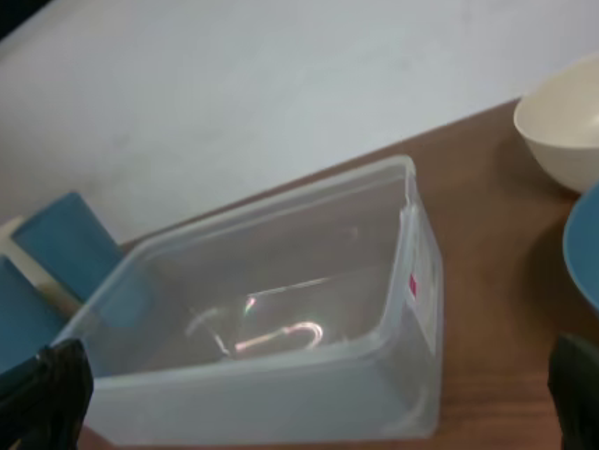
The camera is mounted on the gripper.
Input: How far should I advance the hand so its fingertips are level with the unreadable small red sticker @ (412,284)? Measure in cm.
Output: 14.9 cm
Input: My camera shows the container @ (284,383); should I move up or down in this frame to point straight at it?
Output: Down
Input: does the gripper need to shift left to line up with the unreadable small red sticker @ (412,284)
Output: No
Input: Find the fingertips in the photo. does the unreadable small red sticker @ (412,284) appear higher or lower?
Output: Higher
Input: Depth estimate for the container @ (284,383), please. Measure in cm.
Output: 24.6 cm
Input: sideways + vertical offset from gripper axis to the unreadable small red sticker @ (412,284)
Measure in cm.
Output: 6.0 cm right, then 8.6 cm down
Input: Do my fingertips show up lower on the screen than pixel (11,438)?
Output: No
